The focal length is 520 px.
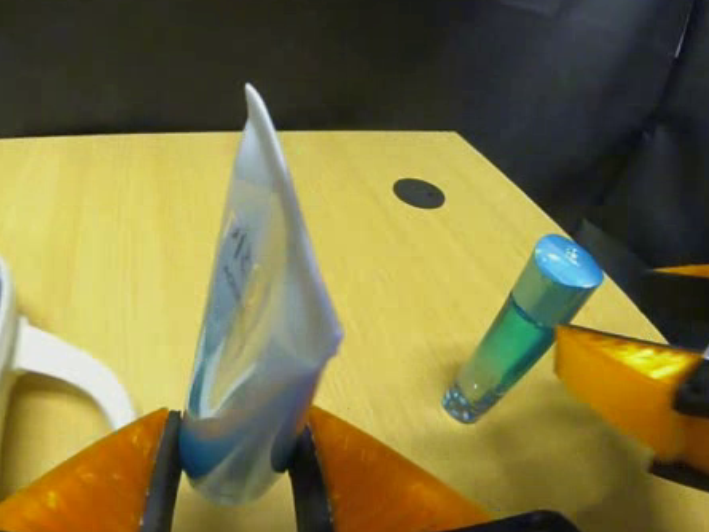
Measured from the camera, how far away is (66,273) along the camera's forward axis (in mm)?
326

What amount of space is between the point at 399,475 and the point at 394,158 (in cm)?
49.3

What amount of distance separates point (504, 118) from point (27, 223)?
0.577 metres

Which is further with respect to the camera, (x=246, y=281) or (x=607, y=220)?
(x=607, y=220)

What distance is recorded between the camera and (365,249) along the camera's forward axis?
42.9cm

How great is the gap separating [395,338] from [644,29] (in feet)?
2.121

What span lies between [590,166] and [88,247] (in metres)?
0.722

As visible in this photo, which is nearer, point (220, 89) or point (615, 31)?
point (220, 89)

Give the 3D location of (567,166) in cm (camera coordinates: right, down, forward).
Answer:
(33.7, -15.9, 72.1)

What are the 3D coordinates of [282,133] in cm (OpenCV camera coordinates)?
(-7.9, -17.1, 55.0)

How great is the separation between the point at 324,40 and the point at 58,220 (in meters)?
0.336

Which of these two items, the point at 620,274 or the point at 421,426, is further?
the point at 620,274

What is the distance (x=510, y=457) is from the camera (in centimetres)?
30.4

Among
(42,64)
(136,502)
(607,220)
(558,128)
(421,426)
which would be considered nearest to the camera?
(136,502)

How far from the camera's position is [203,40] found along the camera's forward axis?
16.87 inches

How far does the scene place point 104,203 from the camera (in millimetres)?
396

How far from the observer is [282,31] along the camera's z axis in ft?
1.487

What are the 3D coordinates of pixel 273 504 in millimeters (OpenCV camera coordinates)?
(-36, 148, 245)

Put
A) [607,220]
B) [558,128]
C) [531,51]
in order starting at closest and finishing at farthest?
1. [531,51]
2. [558,128]
3. [607,220]

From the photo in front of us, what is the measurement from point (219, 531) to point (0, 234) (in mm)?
304

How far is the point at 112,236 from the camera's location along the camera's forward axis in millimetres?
367

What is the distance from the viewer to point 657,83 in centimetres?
66.7

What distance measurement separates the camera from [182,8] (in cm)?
39.4
